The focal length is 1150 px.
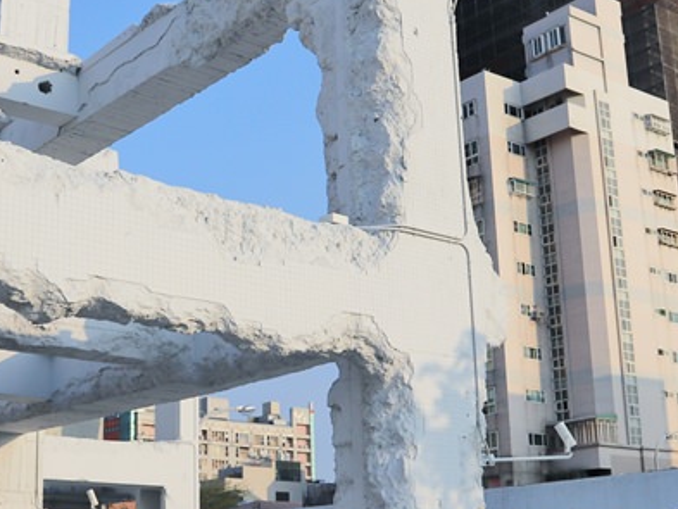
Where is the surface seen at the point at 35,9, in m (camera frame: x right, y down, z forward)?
(-3.34, -2.70, 12.44)

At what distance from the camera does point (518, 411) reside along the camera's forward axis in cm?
5161

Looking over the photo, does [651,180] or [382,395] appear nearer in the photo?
[382,395]

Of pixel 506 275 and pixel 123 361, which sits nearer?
pixel 123 361

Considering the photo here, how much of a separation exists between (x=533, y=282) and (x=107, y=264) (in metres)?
48.3

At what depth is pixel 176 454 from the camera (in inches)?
834

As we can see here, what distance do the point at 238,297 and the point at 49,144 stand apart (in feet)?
20.8

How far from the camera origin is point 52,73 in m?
12.4

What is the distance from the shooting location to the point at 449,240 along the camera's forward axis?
9156mm

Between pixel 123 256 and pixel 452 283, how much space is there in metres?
3.00

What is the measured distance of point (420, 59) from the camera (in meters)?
9.30

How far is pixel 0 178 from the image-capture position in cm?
655

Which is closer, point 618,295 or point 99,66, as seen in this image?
point 99,66

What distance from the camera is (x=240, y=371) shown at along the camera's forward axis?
9545 mm

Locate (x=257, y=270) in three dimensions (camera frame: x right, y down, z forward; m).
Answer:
(-0.55, 0.10, 7.70)

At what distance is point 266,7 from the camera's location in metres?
10.5

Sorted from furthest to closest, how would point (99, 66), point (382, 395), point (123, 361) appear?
point (99, 66)
point (123, 361)
point (382, 395)

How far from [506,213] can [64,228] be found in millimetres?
47525

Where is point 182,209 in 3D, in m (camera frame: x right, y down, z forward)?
(-1.03, -0.29, 7.47)

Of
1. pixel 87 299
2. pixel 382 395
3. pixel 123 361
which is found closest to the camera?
pixel 87 299

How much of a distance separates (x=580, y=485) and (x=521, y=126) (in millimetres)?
27646

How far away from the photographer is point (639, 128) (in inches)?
2226

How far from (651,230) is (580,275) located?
503cm
